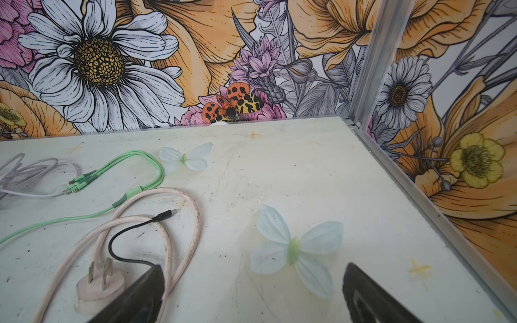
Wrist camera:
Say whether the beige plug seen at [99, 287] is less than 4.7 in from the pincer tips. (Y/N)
N
